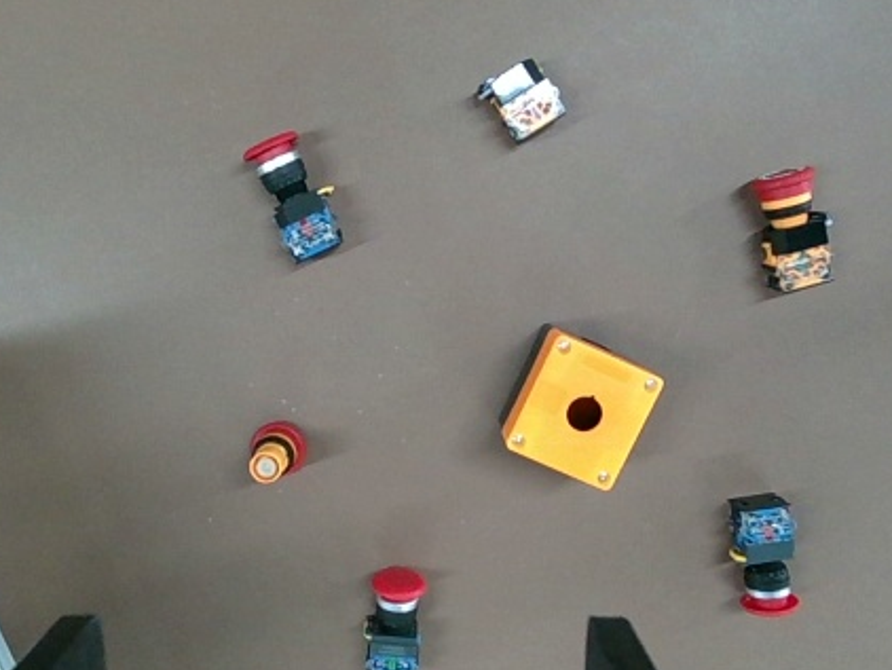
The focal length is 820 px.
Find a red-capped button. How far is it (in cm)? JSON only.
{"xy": [396, 584], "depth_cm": 56.1}
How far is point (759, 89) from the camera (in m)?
0.521
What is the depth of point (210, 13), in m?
0.518
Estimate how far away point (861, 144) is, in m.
0.527
